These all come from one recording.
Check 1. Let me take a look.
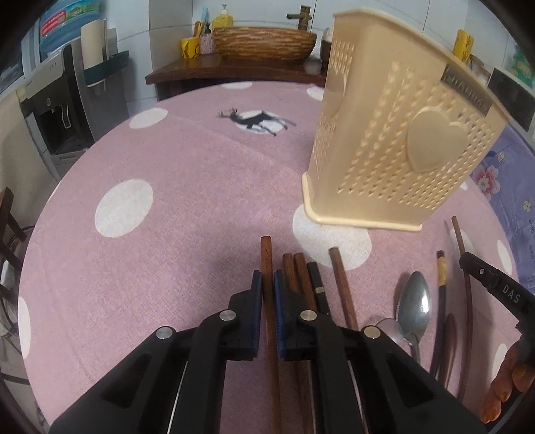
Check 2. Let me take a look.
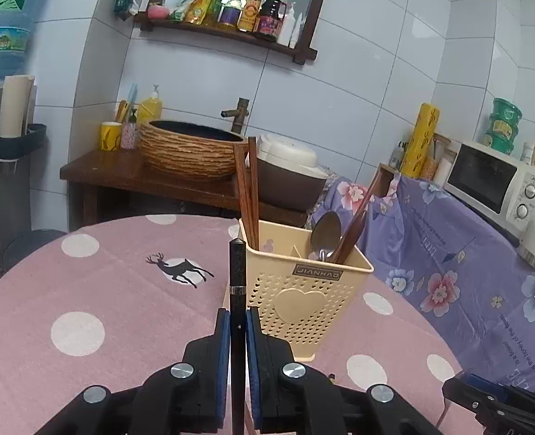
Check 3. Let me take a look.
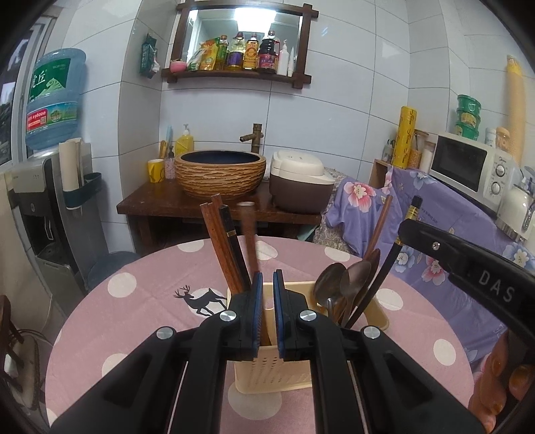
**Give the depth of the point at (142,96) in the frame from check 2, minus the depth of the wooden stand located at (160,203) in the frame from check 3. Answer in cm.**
37.8 cm.

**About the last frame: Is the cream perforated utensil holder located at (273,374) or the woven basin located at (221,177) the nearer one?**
The cream perforated utensil holder.

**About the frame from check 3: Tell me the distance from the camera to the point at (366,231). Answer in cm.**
71.7 cm.

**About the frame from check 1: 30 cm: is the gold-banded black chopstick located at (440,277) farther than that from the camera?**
No.

